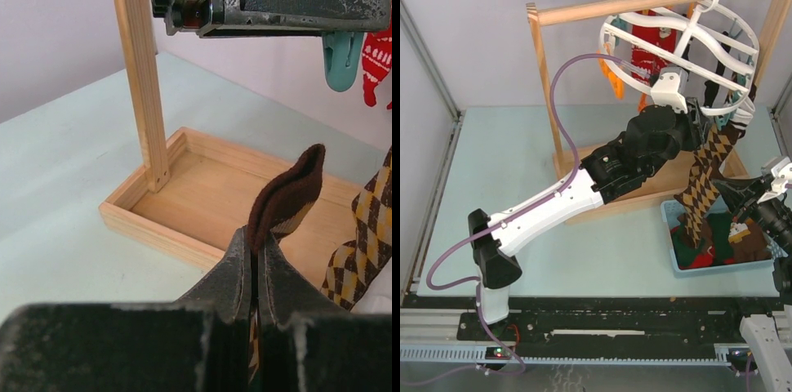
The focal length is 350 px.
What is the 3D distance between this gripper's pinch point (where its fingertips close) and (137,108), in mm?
419

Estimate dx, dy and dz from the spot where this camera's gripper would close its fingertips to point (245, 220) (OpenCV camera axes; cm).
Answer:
(5.9, 2.5, 44.0)

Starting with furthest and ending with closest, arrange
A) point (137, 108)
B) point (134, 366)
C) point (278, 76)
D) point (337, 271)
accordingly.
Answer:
point (278, 76) > point (137, 108) > point (337, 271) > point (134, 366)

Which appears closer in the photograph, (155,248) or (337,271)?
(337,271)

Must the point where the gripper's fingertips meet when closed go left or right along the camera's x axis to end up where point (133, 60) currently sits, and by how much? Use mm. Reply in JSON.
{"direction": "left", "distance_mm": 103}

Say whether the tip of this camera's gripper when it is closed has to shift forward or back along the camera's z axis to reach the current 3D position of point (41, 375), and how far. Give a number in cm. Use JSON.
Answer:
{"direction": "back", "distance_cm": 11.5}

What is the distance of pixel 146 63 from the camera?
494mm

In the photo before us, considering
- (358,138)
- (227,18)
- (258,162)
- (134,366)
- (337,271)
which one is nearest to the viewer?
(134,366)

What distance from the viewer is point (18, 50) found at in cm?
83.8

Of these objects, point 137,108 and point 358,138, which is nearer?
point 137,108

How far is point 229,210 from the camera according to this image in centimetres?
60.5

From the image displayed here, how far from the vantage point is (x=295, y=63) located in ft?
2.41

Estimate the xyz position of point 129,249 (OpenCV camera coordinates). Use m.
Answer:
(-0.100, 0.083, 0.574)

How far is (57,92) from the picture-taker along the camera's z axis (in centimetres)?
94.6

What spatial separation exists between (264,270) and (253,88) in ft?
2.74

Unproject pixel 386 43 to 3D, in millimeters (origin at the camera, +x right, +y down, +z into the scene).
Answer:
(276, -224, 470)

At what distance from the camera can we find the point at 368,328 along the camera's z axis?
30 millimetres

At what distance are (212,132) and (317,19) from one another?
24.63 inches

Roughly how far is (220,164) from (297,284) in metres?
0.61

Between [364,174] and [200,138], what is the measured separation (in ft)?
1.07

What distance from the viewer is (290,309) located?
6.8 centimetres

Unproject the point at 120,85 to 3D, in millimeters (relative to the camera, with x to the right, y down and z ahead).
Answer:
(-180, -272, 909)

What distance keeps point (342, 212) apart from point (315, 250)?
98 millimetres

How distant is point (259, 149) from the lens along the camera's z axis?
0.72 meters

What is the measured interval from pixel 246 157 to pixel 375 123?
28.6cm

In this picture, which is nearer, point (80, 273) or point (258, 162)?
point (80, 273)

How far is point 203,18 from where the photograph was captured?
13.0cm
